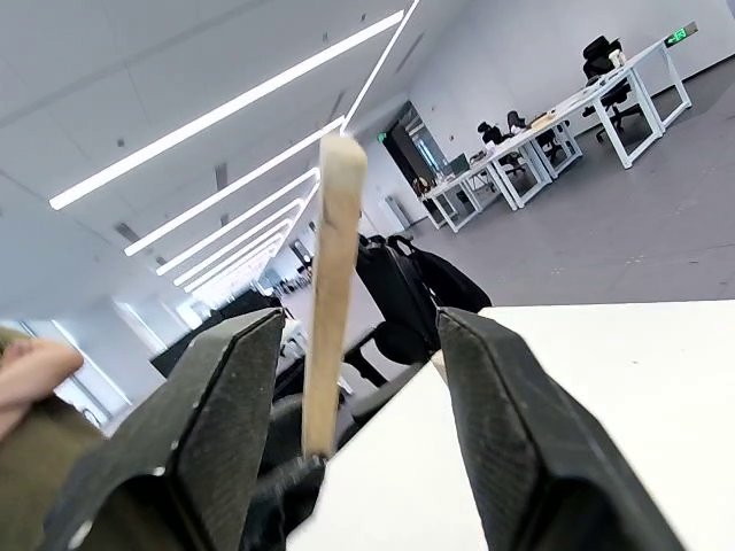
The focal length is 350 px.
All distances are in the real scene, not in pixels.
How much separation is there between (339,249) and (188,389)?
5.0cm

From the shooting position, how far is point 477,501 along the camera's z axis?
7.2 centimetres

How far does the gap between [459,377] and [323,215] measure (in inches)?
2.04

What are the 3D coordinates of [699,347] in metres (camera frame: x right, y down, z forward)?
(0.363, 0.054, 0.374)

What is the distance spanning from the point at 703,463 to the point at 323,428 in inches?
13.84

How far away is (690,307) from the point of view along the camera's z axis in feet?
1.404

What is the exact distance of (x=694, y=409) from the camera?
0.327m

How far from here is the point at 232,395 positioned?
67 mm

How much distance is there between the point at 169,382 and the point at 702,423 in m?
0.433

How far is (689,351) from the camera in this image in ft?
1.242

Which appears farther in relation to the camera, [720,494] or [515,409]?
[720,494]

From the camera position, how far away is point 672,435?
1.052ft

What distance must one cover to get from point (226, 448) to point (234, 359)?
0.016 meters

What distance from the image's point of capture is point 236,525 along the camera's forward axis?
69 mm

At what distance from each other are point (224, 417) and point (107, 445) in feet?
0.057

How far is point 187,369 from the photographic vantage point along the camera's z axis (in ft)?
0.215

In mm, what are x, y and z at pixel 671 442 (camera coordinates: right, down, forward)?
(281, 133, 317)

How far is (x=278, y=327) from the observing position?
0.312ft

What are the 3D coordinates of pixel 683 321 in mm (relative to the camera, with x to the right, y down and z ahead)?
(383, 30, 416)
